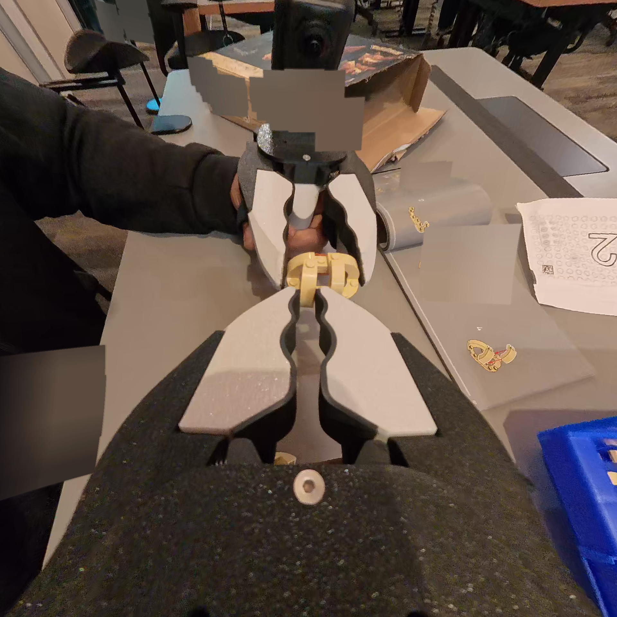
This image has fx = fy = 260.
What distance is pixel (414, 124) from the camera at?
44.8 centimeters.

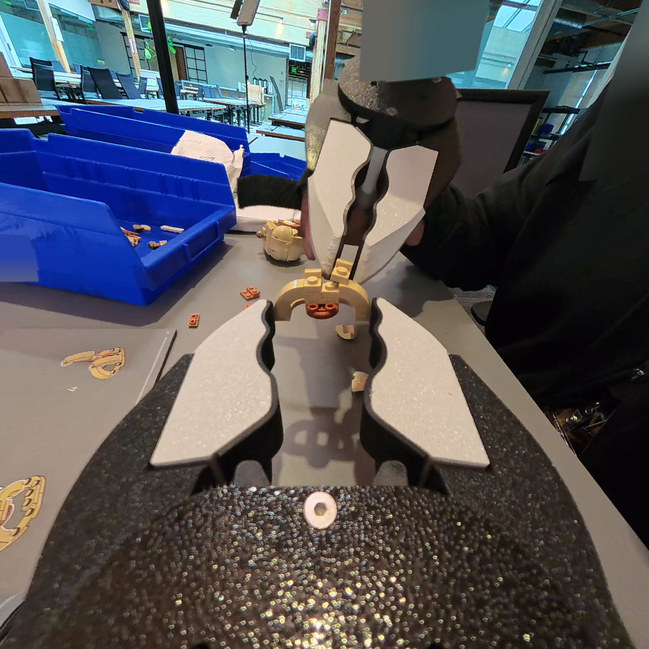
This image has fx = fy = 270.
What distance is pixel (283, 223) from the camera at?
37.6 centimeters.

